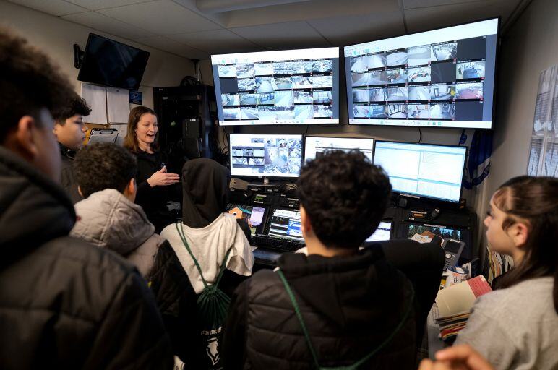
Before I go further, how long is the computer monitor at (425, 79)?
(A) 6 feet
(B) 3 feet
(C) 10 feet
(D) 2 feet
(B)
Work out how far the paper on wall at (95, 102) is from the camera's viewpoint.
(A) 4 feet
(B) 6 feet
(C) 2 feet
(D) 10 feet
(D)
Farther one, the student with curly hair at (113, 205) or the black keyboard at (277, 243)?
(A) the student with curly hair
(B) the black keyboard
(B)
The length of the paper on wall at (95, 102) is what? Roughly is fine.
1 foot.
